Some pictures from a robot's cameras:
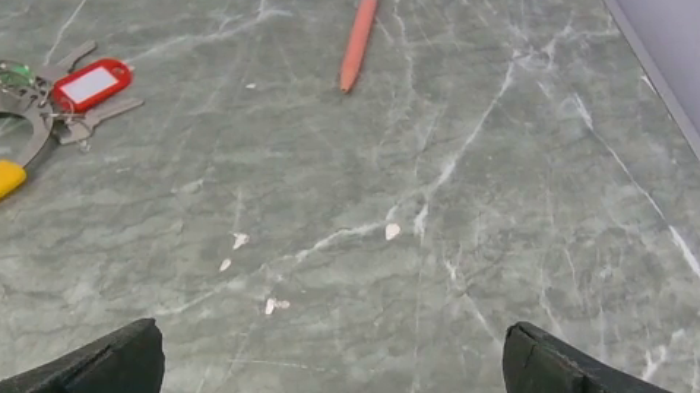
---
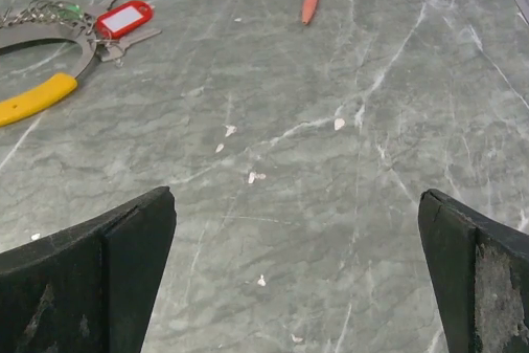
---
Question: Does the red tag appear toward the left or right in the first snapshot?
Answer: left

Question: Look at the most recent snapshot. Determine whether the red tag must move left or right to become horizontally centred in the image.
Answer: right

